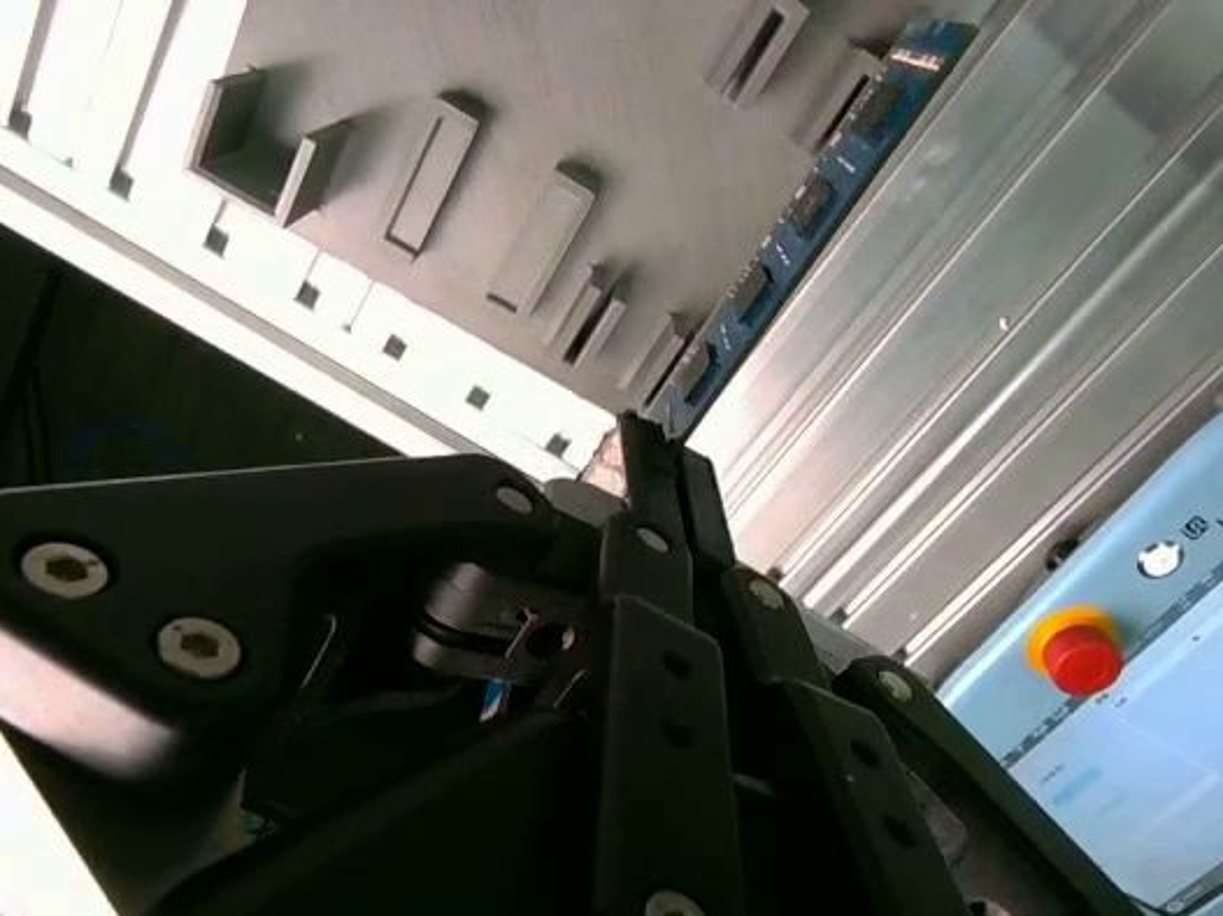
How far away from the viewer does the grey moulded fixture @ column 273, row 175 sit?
Looking through the camera, the grey moulded fixture @ column 273, row 175 is about 330 mm away.
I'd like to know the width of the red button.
Edge to edge, the red button spans 30 mm.
